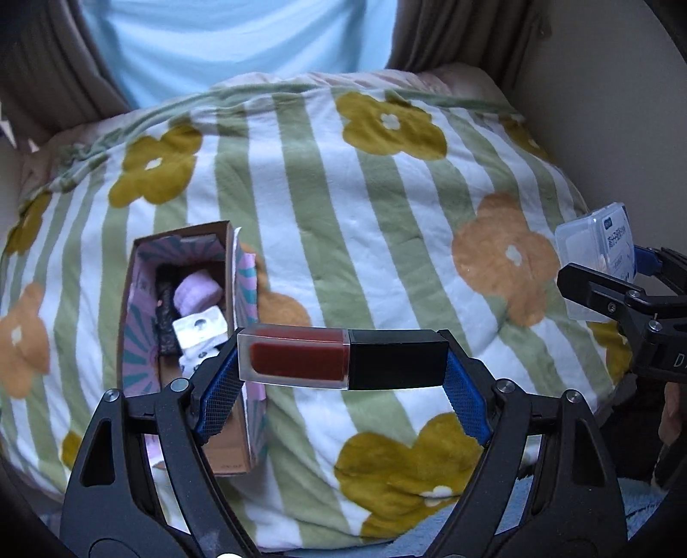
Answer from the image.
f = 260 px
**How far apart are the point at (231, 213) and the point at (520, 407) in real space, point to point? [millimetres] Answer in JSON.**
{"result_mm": 497}

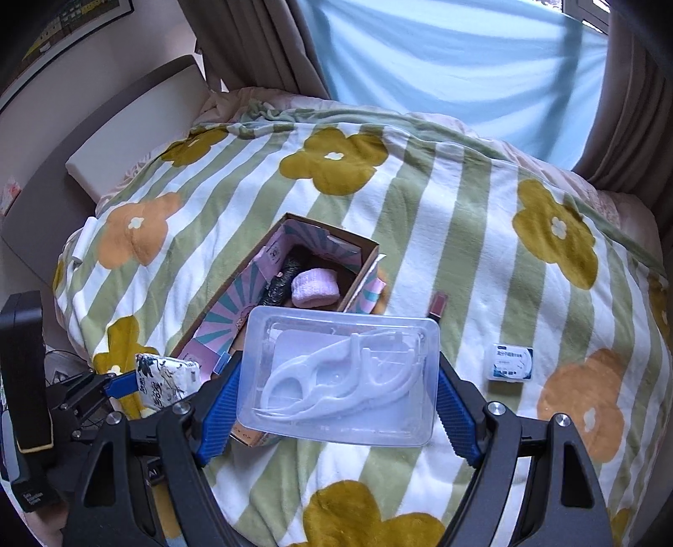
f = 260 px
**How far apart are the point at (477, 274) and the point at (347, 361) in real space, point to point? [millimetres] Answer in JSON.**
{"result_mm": 363}

